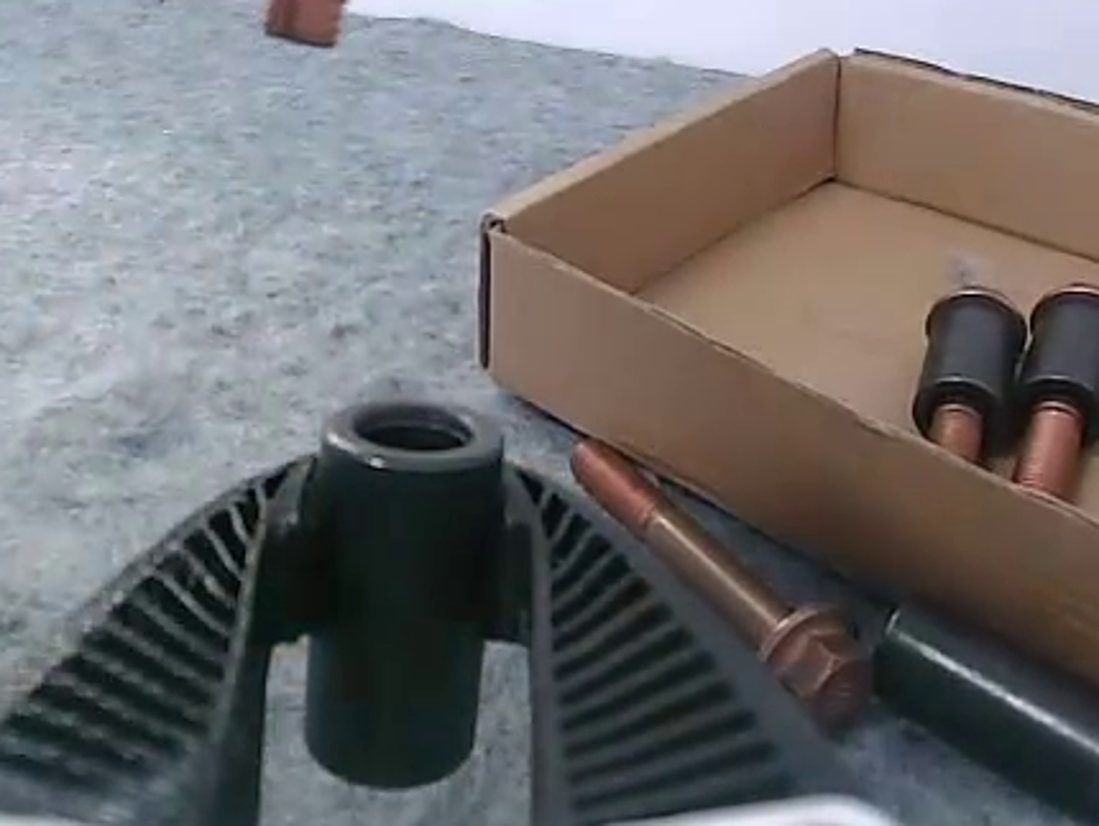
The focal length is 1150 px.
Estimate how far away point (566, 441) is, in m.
0.249
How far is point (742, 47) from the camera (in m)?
0.431
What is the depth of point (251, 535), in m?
0.108
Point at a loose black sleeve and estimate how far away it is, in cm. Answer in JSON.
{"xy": [1000, 717], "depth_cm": 17.5}
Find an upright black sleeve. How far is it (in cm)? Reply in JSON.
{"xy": [397, 599], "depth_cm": 11.3}
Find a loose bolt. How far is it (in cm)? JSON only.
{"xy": [719, 574], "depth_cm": 20.0}
